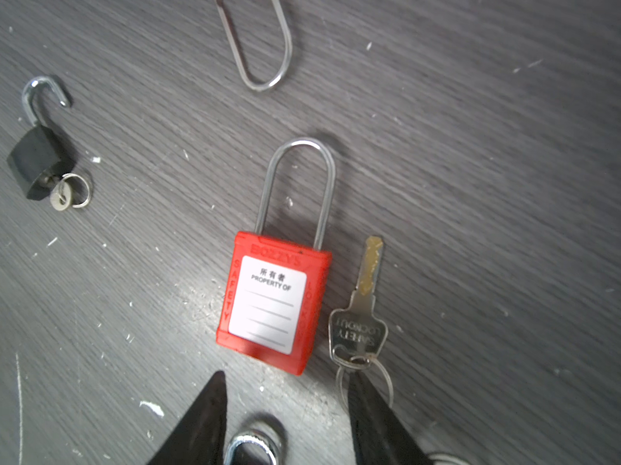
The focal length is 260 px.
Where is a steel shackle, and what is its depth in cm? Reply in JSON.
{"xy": [305, 141], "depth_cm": 11.5}
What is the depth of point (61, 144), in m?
0.16
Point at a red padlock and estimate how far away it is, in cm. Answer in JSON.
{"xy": [279, 270], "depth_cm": 10.1}
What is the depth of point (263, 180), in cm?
12.5
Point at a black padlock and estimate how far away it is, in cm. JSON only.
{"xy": [39, 160], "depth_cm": 15.0}
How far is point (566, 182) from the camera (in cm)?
9.3
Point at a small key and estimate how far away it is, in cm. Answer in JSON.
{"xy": [357, 330], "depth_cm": 11.2}
